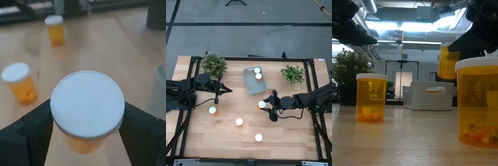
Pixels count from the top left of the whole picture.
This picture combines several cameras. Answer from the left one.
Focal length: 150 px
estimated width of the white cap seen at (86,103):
46 mm
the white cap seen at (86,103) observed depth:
93 mm
